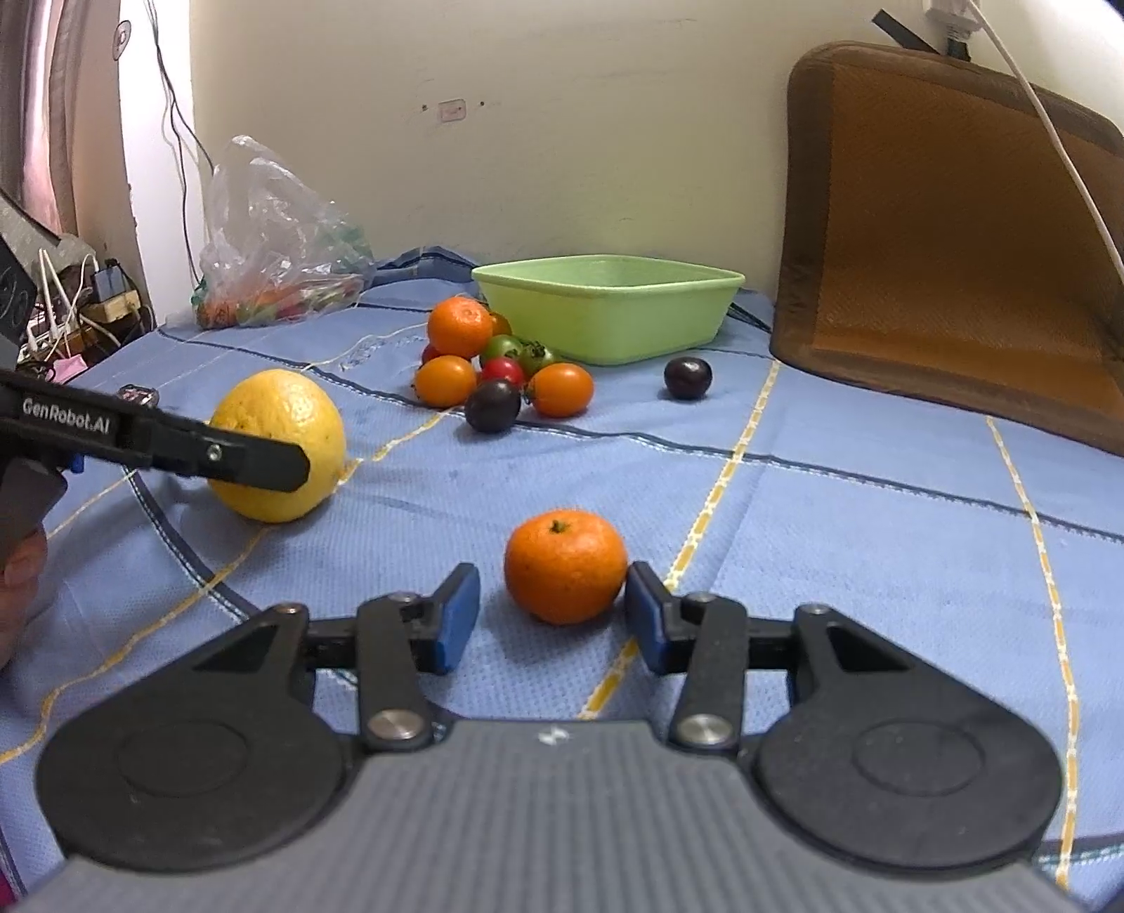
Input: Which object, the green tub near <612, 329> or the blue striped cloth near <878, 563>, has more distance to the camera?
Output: The green tub
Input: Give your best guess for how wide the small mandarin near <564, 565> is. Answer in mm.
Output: Roughly 32 millimeters
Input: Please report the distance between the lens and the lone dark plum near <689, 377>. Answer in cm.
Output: Roughly 27.5 centimeters
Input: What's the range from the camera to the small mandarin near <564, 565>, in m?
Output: Roughly 0.124 meters
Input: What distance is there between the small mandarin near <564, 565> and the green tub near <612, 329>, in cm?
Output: Roughly 21.5 centimeters
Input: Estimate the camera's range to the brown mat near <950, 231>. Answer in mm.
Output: Roughly 283 millimeters
